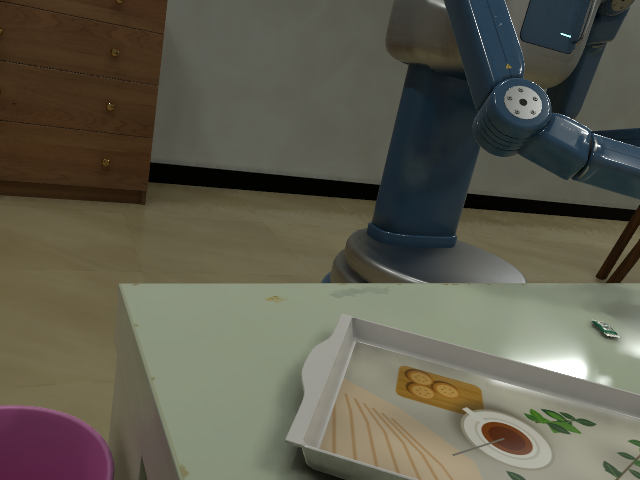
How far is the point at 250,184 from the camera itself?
3.169m

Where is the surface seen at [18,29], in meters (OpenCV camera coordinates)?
(-1.113, -0.777, 2.077)

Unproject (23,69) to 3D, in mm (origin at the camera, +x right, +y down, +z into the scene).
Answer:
(-1121, -645, 2128)

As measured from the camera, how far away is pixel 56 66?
7.124ft

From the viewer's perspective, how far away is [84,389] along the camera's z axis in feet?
3.930

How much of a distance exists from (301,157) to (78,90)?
133.9cm

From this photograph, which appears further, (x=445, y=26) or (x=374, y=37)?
(x=374, y=37)

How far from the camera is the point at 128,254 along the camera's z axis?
194.9cm

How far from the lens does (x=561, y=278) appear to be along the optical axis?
8.934 ft

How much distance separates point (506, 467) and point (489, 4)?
881 millimetres

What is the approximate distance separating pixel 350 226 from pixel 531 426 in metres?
2.299

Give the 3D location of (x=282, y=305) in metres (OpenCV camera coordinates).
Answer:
(-0.051, 0.089, 0.761)

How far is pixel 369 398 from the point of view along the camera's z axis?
0.578 metres

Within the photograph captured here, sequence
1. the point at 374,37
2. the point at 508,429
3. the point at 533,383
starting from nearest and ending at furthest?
the point at 508,429 → the point at 533,383 → the point at 374,37

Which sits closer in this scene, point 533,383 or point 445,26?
point 533,383

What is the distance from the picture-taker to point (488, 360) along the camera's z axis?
2.219ft

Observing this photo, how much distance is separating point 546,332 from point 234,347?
495 millimetres

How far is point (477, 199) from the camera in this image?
12.958 feet

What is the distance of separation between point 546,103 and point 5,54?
1.959 m

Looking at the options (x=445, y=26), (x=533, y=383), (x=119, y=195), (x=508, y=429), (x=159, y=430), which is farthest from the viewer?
(x=119, y=195)

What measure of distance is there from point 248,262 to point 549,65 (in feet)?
4.019

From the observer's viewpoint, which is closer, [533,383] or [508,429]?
[508,429]

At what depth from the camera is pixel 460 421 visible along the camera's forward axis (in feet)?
1.873
